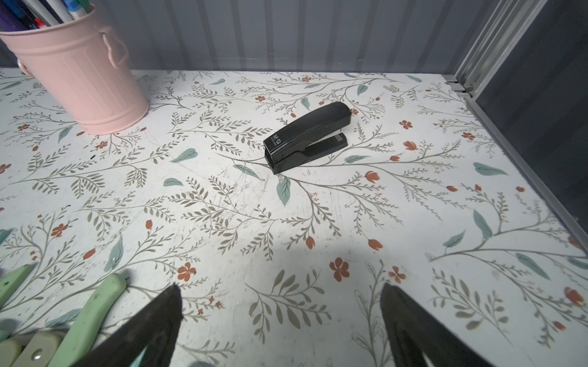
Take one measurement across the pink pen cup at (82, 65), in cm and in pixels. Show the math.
Physical size ≈ 9.8 cm
Edges: (49, 92), (118, 37)
Apparent size = √((118 - 49)² + (92 - 37)²) = 88 px
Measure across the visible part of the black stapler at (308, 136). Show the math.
Physical size ≈ 4.9 cm
Edges: (300, 117), (318, 158)
Apparent size = √((318 - 300)² + (158 - 117)²) = 45 px
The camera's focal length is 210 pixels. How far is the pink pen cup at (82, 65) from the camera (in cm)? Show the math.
Distance = focal length × physical size / apparent size = 210 × 9.8 / 88 = 23.4 cm
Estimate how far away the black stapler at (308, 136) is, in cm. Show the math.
Distance = focal length × physical size / apparent size = 210 × 4.9 / 45 = 22.9 cm
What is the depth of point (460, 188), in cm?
22.1
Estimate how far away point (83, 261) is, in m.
0.180
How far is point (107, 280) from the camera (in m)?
0.166
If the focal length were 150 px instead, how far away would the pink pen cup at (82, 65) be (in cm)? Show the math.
Distance = focal length × physical size / apparent size = 150 × 9.8 / 88 = 16.7 cm
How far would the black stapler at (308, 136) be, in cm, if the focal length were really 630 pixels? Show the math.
Distance = focal length × physical size / apparent size = 630 × 4.9 / 45 = 68.6 cm
